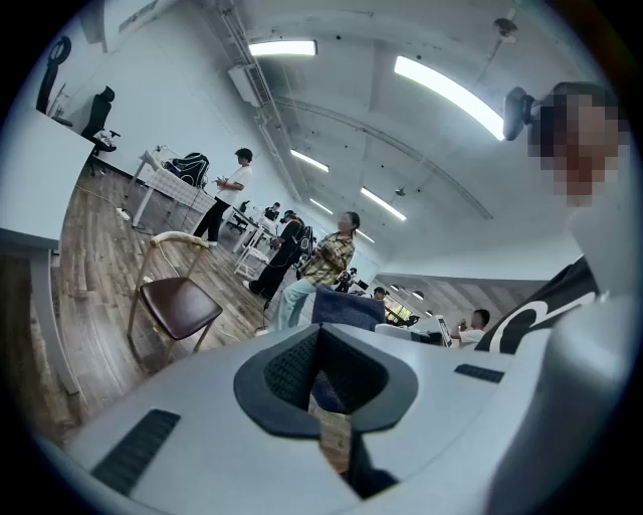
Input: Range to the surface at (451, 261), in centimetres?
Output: About 299 centimetres
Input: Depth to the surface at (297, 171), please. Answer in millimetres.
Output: About 5426 millimetres
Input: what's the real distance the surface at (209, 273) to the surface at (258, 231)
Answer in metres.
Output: About 1.06 metres
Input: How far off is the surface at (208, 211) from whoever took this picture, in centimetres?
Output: About 204 centimetres
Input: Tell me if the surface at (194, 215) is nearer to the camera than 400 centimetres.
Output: Yes
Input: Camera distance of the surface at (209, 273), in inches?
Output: About 67 inches
